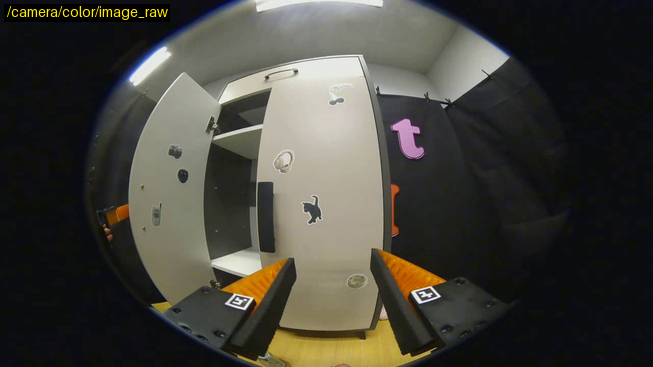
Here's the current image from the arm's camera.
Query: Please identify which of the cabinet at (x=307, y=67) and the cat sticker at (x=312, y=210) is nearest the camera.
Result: It's the cat sticker.
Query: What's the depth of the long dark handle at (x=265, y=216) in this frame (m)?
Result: The camera is 0.290 m from the long dark handle at (x=265, y=216).
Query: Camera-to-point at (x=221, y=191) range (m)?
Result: The point at (x=221, y=191) sits about 0.490 m away.
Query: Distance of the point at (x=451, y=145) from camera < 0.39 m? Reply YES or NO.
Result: NO.
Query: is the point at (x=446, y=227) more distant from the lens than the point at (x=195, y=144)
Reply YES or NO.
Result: YES.
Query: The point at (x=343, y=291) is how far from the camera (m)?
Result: It's about 0.284 m away.
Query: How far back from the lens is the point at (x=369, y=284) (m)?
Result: 0.280 m.
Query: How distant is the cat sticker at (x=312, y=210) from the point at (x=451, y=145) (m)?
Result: They're about 0.980 m apart.
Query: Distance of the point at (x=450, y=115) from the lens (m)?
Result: 0.775 m, roughly.
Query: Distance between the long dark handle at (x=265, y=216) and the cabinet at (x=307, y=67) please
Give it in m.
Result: Approximately 0.510 m.
